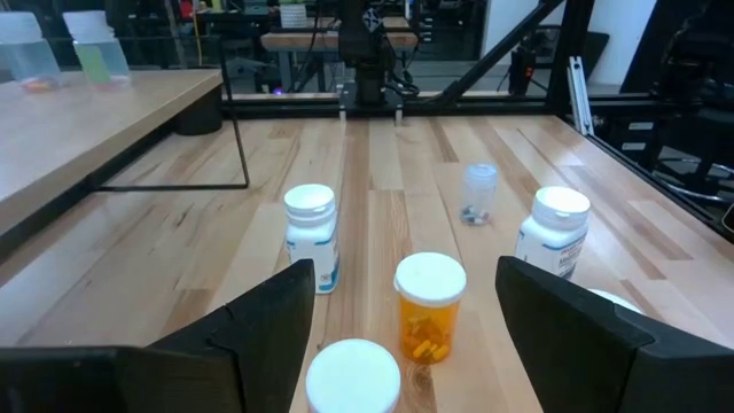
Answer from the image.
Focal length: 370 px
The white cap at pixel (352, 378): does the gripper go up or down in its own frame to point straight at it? In the tool frame, pointing straight at the white cap at pixel (352, 378) requires the gripper to move down.
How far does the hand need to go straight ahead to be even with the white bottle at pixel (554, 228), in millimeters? 157 millimeters from the fingertips.
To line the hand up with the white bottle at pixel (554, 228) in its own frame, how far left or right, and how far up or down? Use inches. To center the white bottle at pixel (554, 228) on the tool axis, the gripper moves 5.0 inches right and 2.0 inches down.
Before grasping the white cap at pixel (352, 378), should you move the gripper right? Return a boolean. False
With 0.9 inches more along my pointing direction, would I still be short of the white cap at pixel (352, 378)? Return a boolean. True
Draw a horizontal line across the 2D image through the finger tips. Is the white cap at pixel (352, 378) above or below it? In the 2D image, the white cap at pixel (352, 378) is below the finger tips.
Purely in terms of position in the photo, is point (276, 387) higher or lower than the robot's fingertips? Point (276, 387) is lower in the photo.
